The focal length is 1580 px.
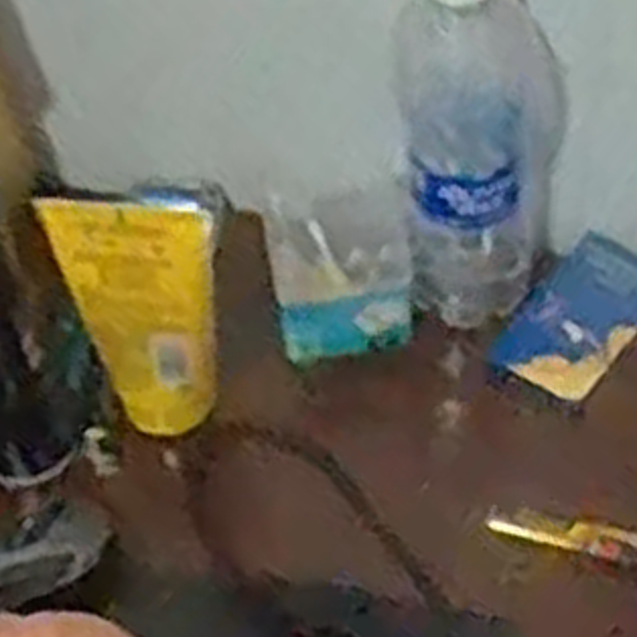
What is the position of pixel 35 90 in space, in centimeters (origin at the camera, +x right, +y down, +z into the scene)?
(-14.8, -11.9, 85.5)

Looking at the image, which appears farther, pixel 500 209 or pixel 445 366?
pixel 445 366

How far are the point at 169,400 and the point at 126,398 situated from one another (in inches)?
0.80

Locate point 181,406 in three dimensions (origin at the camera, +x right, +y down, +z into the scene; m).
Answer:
(-0.066, 0.043, 0.781)

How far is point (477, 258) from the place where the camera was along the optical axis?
821 mm

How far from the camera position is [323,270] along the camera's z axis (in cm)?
80.6

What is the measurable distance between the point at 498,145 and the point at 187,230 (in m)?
0.15

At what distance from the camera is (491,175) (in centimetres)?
74.7

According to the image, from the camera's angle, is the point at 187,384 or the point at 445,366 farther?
the point at 445,366

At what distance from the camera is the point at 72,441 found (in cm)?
78.9

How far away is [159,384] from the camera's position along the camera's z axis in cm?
76.6

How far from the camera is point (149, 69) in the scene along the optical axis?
834mm

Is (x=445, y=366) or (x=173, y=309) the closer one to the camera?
(x=173, y=309)

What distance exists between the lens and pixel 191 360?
75.8 cm

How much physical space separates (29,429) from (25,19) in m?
0.21

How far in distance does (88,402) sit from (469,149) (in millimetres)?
223

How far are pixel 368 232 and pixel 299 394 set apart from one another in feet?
0.31

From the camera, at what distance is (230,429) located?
824mm

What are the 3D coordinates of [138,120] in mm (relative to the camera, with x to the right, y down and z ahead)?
(-94, -104, 852)

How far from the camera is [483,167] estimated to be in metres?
0.75

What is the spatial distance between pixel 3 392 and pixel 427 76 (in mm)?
245
